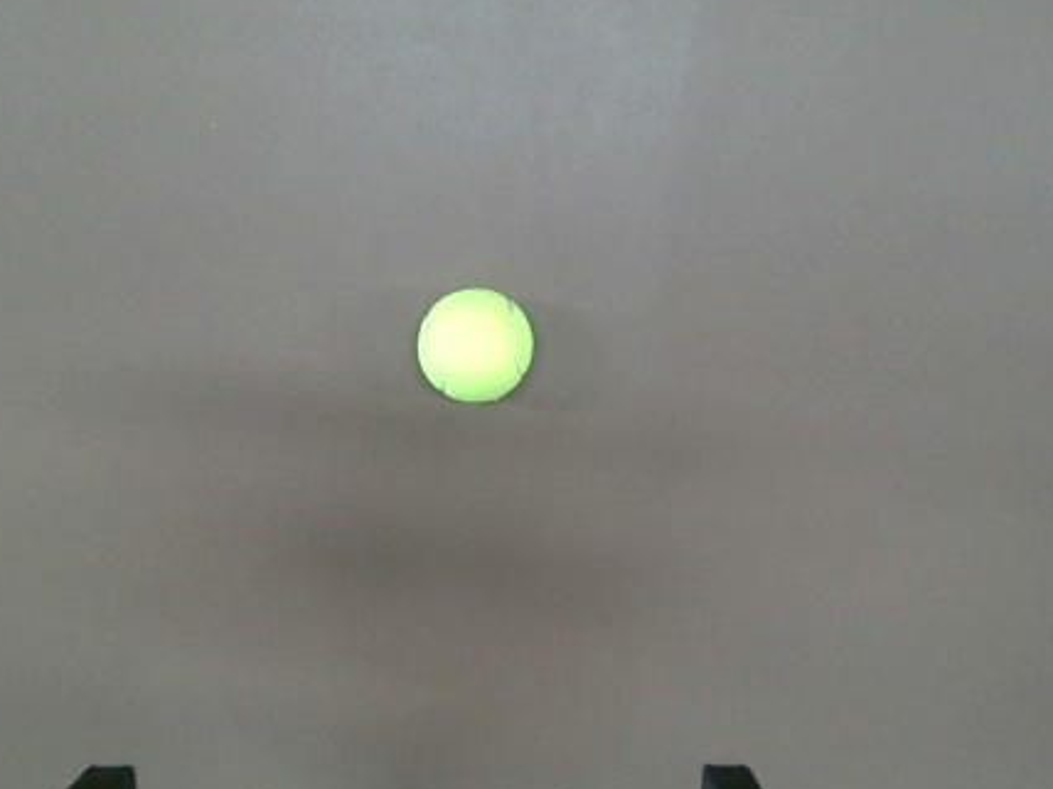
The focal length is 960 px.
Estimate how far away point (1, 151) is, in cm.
54.2
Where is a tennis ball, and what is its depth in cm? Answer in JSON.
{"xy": [478, 342], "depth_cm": 51.7}
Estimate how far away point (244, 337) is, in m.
0.567
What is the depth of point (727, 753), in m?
0.628
